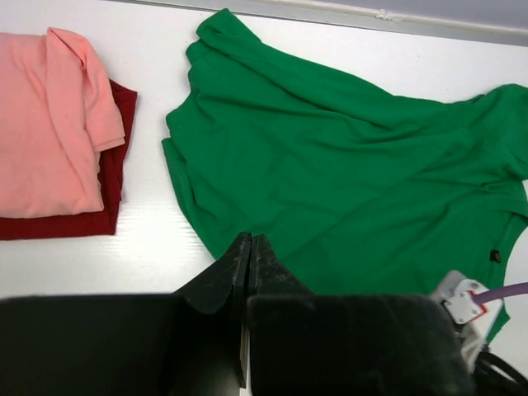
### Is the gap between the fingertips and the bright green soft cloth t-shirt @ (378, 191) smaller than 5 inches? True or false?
False

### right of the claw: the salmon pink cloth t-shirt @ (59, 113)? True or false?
False

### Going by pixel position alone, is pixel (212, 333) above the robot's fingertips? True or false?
False

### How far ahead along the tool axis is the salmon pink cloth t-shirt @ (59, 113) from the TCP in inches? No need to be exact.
8

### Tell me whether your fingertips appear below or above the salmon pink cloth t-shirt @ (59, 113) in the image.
Below

